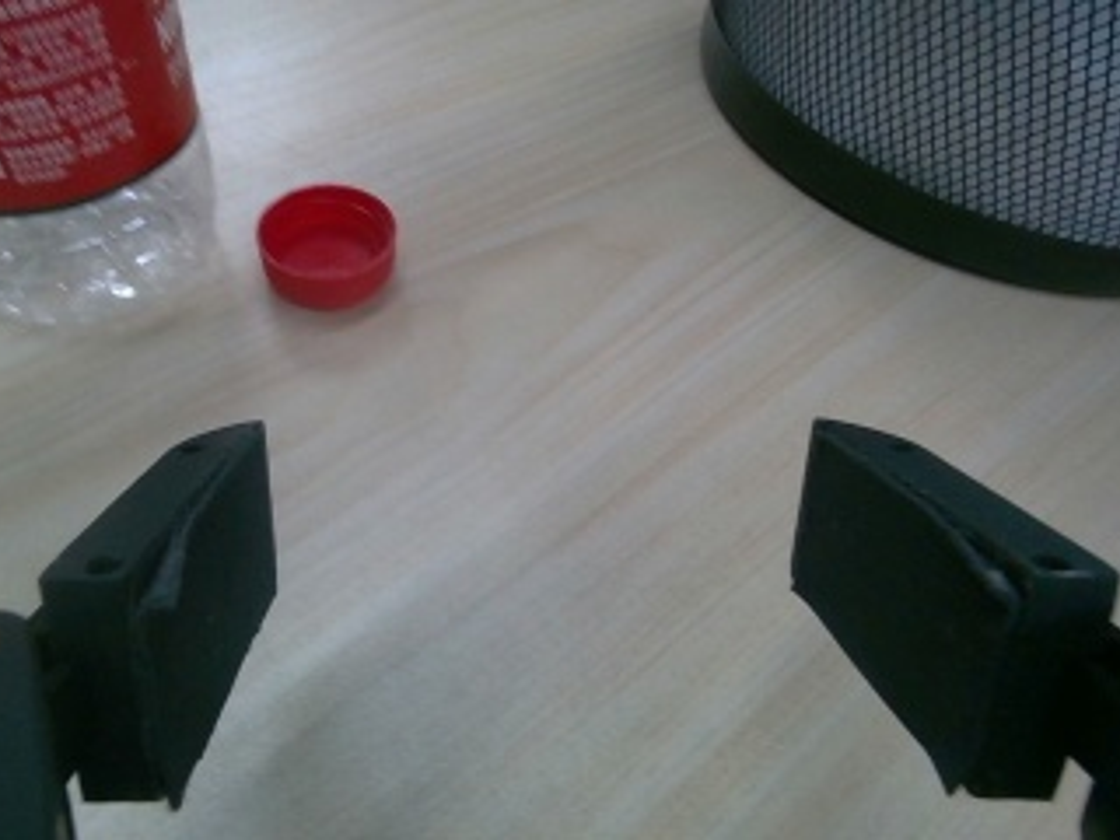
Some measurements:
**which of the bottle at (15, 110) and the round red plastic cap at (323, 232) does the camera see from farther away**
the round red plastic cap

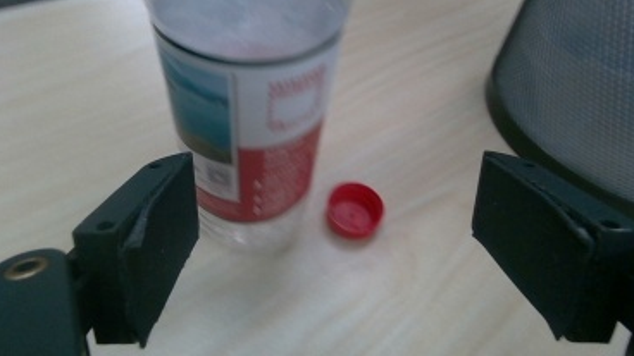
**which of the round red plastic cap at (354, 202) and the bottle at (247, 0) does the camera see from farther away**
the round red plastic cap

